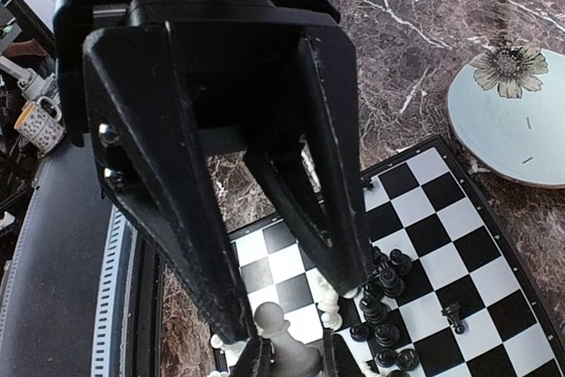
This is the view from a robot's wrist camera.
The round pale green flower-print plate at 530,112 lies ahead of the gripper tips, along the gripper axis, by 24 cm.
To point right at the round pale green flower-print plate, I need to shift 25 cm right and 2 cm up.
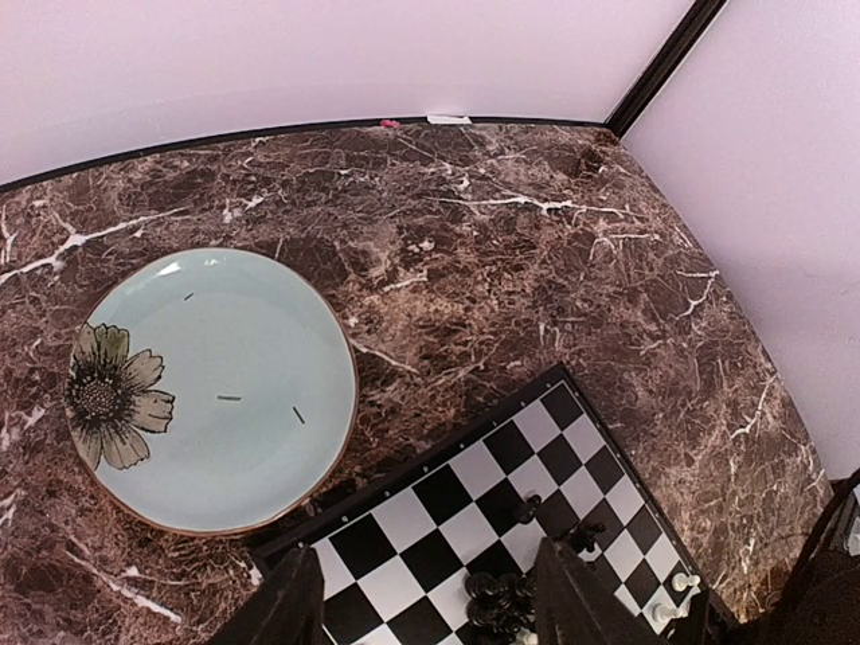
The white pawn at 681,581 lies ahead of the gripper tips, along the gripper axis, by 12 cm.
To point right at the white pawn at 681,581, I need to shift 21 cm right and 23 cm down.
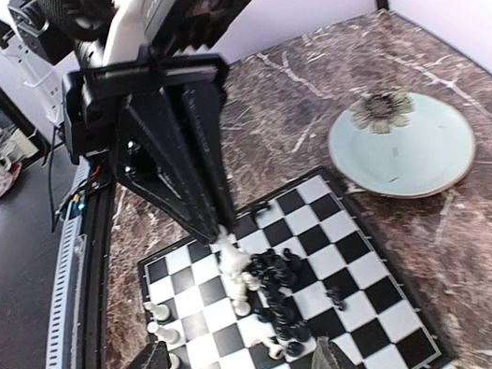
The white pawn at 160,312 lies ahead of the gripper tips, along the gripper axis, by 19 cm.
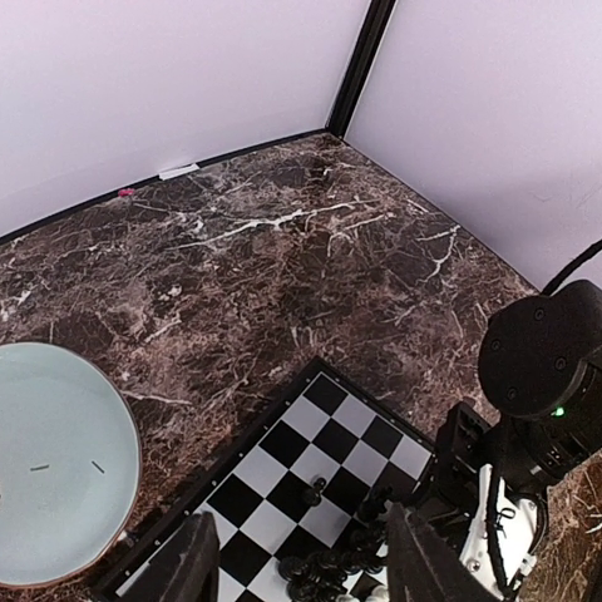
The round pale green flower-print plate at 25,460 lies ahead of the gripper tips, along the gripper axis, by 14 cm.
